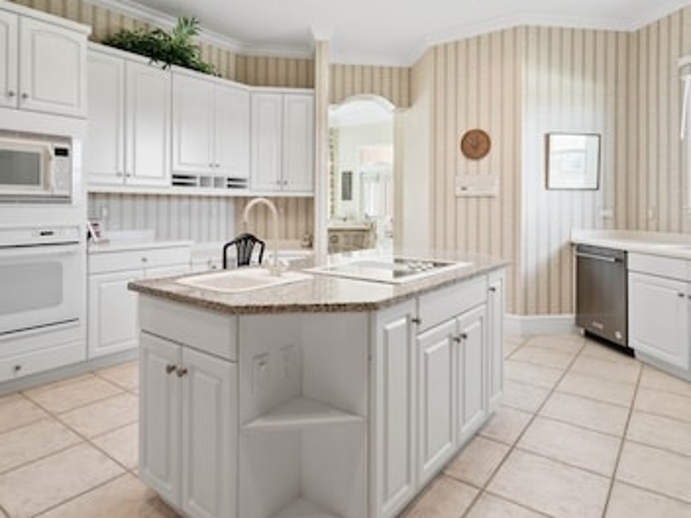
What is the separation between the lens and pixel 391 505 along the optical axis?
1668mm

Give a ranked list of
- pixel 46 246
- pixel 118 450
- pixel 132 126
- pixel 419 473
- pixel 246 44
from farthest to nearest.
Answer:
pixel 246 44 → pixel 132 126 → pixel 46 246 → pixel 118 450 → pixel 419 473

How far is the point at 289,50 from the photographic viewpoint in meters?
4.51

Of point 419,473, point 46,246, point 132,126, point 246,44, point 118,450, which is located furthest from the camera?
point 246,44

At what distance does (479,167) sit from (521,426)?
2454 millimetres

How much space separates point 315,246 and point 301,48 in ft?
7.04

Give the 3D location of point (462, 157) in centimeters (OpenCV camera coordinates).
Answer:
(115, -103, 427)

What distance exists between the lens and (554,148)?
3.90 meters

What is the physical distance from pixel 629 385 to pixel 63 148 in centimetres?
398

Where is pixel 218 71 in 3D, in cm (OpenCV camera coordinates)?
(-130, -195, 429)

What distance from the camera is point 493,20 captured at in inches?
150

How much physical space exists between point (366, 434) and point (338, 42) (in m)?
4.08

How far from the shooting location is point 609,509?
1863mm

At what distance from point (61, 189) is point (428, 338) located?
2.52m

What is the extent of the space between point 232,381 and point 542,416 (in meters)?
1.91

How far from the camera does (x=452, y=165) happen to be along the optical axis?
4.36 metres

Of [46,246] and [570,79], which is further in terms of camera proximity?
[570,79]

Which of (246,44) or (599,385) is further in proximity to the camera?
(246,44)

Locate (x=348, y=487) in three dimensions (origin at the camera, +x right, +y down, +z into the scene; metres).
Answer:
(0.01, 0.74, 1.59)

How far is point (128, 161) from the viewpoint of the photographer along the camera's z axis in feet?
11.0

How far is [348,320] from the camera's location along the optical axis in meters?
1.54

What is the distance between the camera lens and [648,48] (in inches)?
144
